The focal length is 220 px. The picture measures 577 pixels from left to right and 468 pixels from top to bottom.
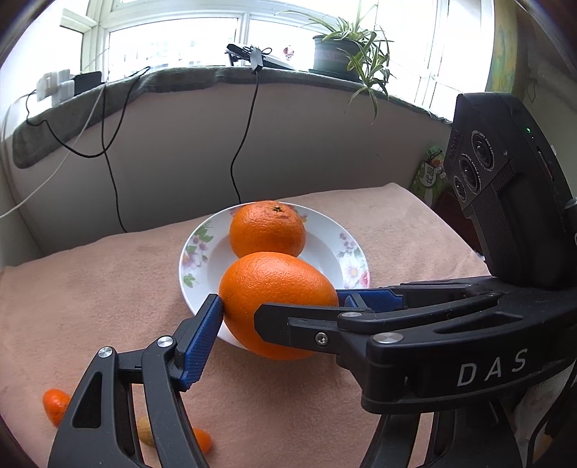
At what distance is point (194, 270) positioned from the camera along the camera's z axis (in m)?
0.191

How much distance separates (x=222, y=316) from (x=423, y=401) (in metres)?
0.107

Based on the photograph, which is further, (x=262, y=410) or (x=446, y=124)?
(x=446, y=124)

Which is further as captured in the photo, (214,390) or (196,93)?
(196,93)

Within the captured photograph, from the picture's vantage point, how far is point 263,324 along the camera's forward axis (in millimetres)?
96

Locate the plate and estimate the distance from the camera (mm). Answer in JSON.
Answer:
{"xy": [190, 252], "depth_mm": 200}

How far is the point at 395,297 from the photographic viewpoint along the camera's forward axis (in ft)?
0.413

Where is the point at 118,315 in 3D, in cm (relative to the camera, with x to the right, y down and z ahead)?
(-16.3, 7.5, 16.3)

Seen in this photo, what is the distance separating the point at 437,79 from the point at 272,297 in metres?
2.306

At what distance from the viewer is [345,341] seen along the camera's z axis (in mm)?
63

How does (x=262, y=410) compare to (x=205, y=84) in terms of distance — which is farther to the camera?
(x=205, y=84)

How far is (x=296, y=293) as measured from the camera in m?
0.111

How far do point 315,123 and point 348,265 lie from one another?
13.30 inches

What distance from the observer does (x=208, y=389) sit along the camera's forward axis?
0.138 meters

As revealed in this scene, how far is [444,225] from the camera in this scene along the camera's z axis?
1.146ft

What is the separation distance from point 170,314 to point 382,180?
696 mm

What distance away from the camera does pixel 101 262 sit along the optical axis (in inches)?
7.88

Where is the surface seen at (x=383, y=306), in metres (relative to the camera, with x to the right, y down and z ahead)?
(0.064, 0.044, 0.130)
